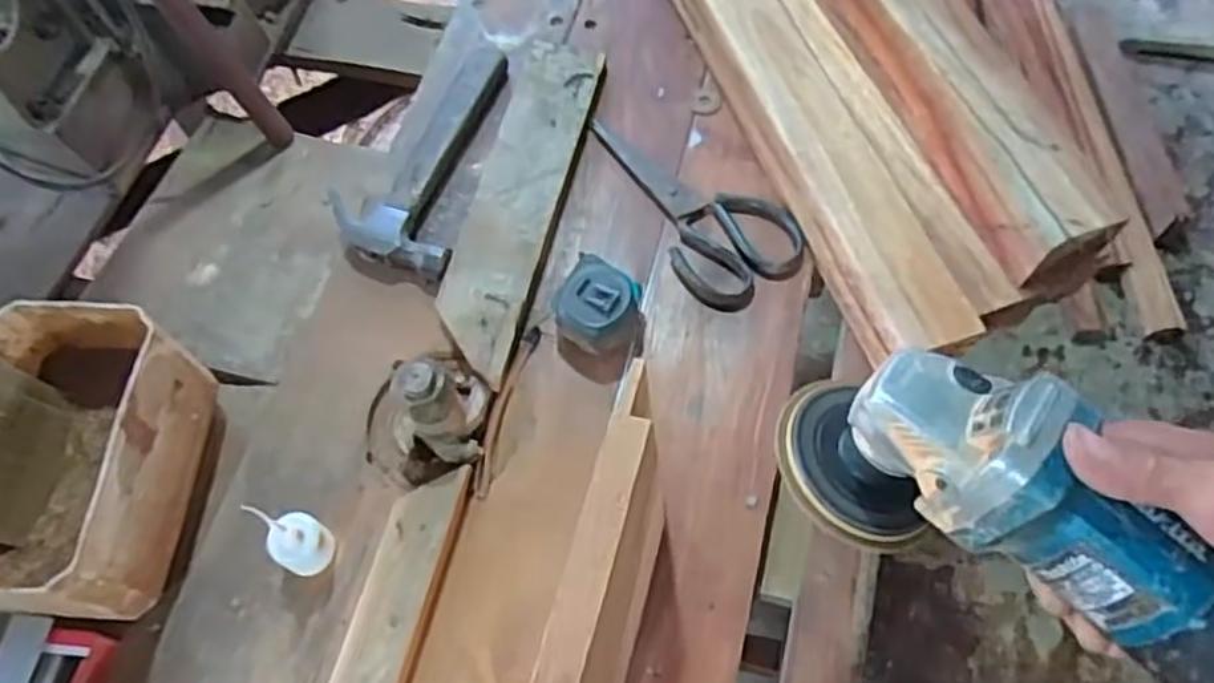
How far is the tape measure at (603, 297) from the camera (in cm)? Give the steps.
Edge pixels: (559, 287), (638, 336)
Physical size across the line of sight ≈ 7.2 cm
Size in the image = √((638 - 559)² + (336 - 287)²) = 93 px
Focal length ≈ 860 px
Depth = focal length · physical size / size in the image = 860 · 7.2 / 93 = 66.6 cm
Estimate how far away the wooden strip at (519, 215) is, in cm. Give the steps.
Edge pixels: (571, 48), (466, 360)
Physical size across the line of sight ≈ 28.3 cm
Size in the image = √((571 - 466)² + (360 - 48)²) = 329 px
Depth = focal length · physical size / size in the image = 860 · 28.3 / 329 = 74.0 cm
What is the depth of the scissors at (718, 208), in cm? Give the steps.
Edge pixels: (595, 137), (803, 235)
Physical size across the line of sight ≈ 19.6 cm
Size in the image = √((803 - 595)² + (235 - 137)²) = 230 px
Depth = focal length · physical size / size in the image = 860 · 19.6 / 230 = 73.3 cm
